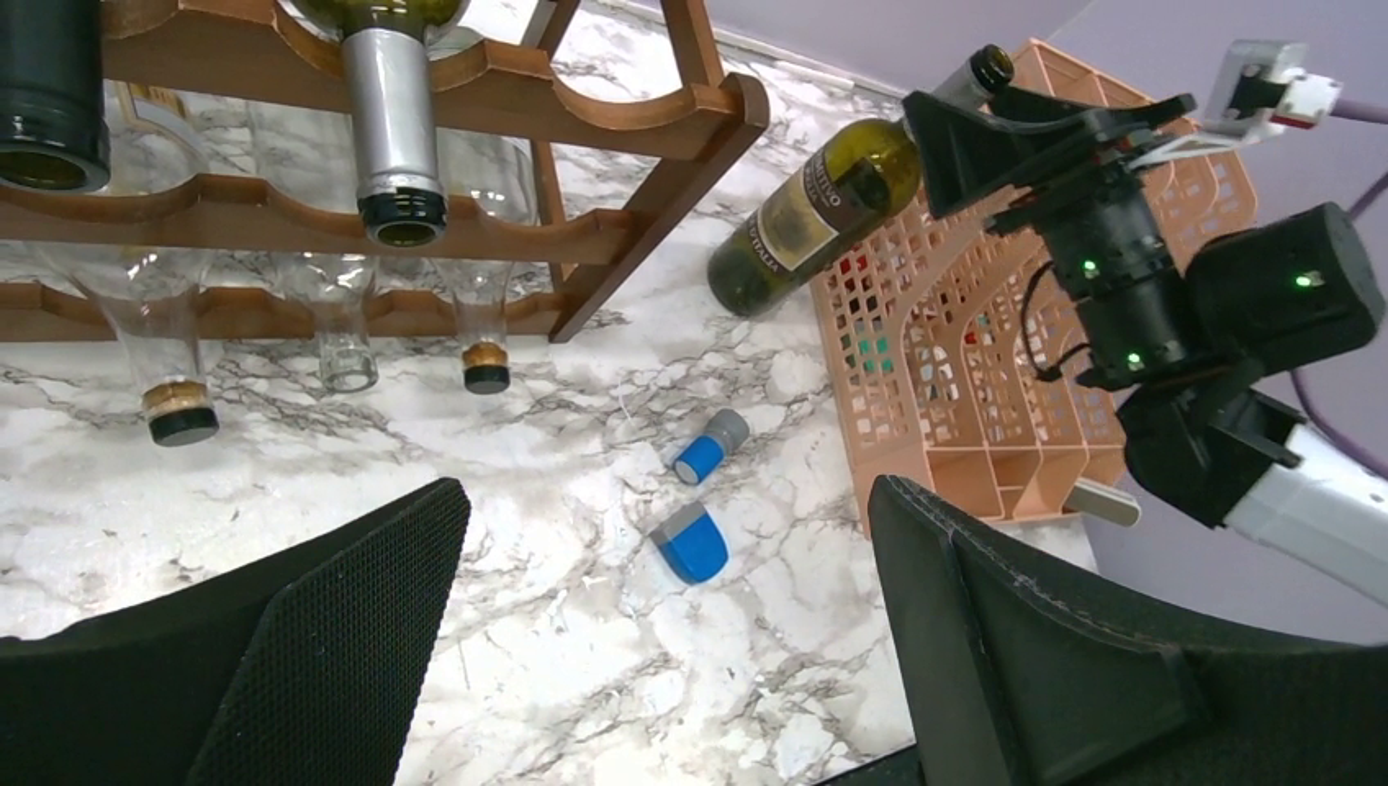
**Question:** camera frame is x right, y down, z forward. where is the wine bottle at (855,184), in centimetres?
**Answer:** [10.9, -15.3, 49.8]

